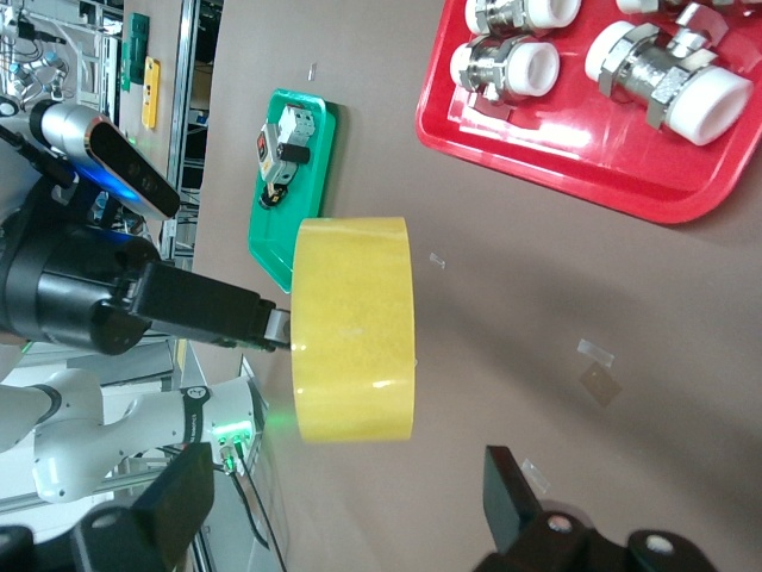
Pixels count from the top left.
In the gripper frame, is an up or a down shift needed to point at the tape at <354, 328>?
up

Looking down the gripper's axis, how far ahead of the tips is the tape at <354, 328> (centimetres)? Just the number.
5.6

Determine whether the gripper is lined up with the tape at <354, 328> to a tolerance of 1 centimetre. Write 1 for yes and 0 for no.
0

